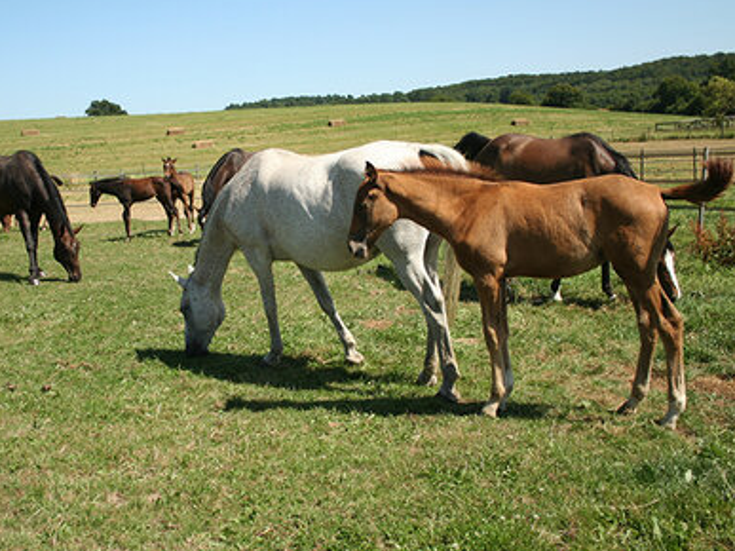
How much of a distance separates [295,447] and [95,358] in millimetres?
3710

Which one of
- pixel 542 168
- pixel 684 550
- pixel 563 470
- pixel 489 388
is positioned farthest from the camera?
pixel 542 168

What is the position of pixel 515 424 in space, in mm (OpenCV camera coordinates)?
(1196, 1223, 5458)

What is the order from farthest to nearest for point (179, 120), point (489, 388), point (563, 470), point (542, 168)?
point (179, 120) > point (542, 168) > point (489, 388) > point (563, 470)

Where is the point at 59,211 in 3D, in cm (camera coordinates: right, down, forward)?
(-627, -130, 1247)

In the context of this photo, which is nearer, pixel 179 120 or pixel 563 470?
pixel 563 470

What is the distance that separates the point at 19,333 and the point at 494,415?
6.80 meters

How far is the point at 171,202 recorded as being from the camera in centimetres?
1974

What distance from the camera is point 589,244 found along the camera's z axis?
212 inches

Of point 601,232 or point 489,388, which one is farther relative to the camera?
point 489,388

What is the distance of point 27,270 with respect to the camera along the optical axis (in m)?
13.8

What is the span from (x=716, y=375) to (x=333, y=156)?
14.0 ft

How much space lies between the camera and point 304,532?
3.93 meters

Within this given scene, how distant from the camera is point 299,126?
64.8 m

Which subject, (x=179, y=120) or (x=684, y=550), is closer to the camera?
(x=684, y=550)

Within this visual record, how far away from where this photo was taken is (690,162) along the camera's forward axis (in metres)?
34.1

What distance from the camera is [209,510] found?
424 cm

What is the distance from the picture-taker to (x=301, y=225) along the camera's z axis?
666 centimetres

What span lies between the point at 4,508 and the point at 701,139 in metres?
50.7

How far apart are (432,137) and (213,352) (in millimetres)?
48864

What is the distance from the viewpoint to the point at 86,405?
604 cm

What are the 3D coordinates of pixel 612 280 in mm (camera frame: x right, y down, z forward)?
(3729, 72, 10433)

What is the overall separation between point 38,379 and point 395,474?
4461mm
